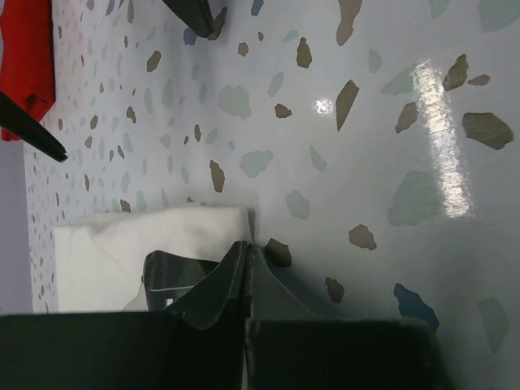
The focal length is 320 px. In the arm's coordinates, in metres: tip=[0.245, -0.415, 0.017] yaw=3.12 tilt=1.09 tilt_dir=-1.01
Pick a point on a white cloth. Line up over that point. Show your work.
White cloth: pixel (101, 251)
Where the gripper would land: (257, 248)
Gap right in the image ≈ -0.120 m
Gap up in the image ≈ -0.014 m
Image right, in the arm's axes = (cos(yaw), sin(yaw)) = (cos(3.12), sin(3.12)) = (-1.000, 0.022)
Image up, in the arm's axes = (-sin(yaw), cos(yaw)) = (-0.022, -1.000)
Move = gap right × image right + gap up × image up = -0.120 × (-1.000, 0.022) + (-0.014) × (-0.022, -1.000) = (0.120, 0.011) m
Goal = tip + move = (0.245, -0.415) + (0.120, 0.011) = (0.365, -0.404) m
Distance to move = √(0.120² + 0.011²) = 0.121 m
Lined up before moving (within 0.02 m)? 0.121 ≥ 0.02, so no
